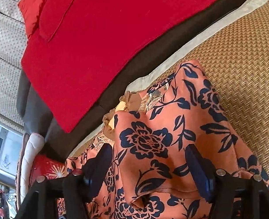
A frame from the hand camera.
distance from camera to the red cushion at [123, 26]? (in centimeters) about 31.1 centimeters
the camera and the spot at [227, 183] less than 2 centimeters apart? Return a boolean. false
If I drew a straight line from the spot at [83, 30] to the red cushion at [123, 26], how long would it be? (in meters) about 0.137 meters
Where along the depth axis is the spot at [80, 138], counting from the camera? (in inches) about 22.3 inches
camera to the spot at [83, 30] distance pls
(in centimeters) about 34.6 centimeters
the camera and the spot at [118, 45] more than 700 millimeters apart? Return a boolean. false
